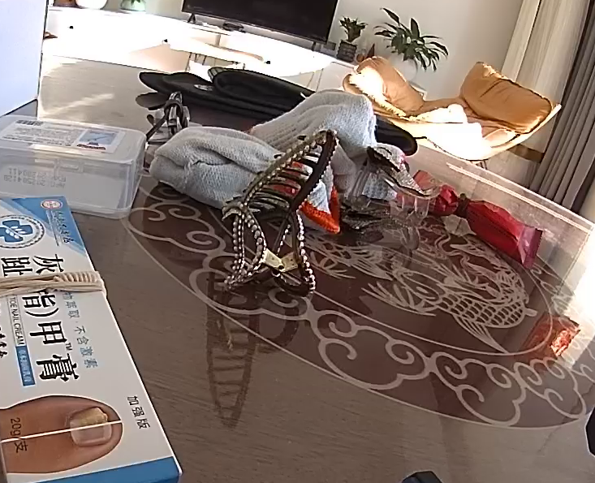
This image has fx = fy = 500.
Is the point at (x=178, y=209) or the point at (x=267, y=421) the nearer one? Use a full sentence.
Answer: Between the point at (x=267, y=421) and the point at (x=178, y=209), the nearer to the camera turns out to be the point at (x=267, y=421).
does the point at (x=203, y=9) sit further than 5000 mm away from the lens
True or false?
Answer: false
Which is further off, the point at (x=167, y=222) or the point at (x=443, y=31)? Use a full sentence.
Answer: Depth comparison of the point at (x=167, y=222) and the point at (x=443, y=31): the farther is the point at (x=443, y=31).
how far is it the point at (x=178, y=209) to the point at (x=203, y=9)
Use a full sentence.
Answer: The real-world distance between the point at (x=178, y=209) and the point at (x=203, y=9) is approximately 2932 mm.
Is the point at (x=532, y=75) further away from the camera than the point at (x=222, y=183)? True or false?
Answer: true
